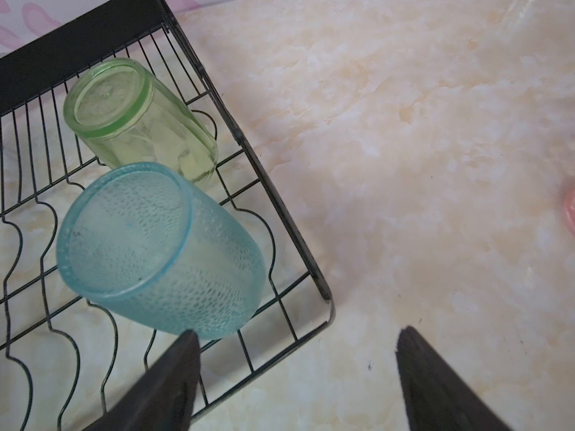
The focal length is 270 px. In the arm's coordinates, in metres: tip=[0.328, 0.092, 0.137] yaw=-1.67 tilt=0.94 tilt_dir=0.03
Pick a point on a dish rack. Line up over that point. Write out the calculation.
Dish rack: at (2, 169)
Going straight down, the gripper lands at: (325, 340)
Error right in the image ~ -0.375 m
Error up in the image ~ 0.164 m
Image right, in the arm's axes = (cos(yaw), sin(yaw)) = (cos(-1.67), sin(-1.67)) = (-0.099, -0.995)
Image up, in the arm's axes = (-sin(yaw), cos(yaw)) = (0.995, -0.099)
Move = error right * image right + error up * image up = -0.375 * (-0.099, -0.995) + 0.164 * (0.995, -0.099) = (0.200, 0.357) m
Goal = tip + move = (0.328, 0.092) + (0.200, 0.357) = (0.528, 0.449) m
Length of the move = sqrt(0.200**2 + 0.357**2) = 0.409 m
Lined up to begin with (within 0.02 m)? 0.409 >= 0.02, so no
